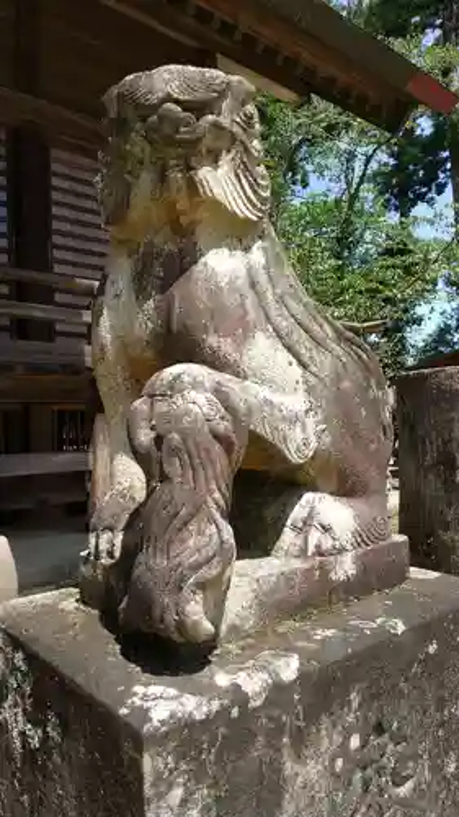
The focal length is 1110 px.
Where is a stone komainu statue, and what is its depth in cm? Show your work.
Pixel: (218, 360)
Edge pixels: (178, 66), (218, 629)
Size in pixels = sqrt((218 - 178)^2 + (629 - 66)^2) = 564 px
Real size: about 85.0 cm
Depth = focal length * real size / size in pixels = 1110 * 85.0 / 564 = 167.3 cm
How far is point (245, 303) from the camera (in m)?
1.676
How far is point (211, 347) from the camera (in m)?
1.647
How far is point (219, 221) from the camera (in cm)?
169.3
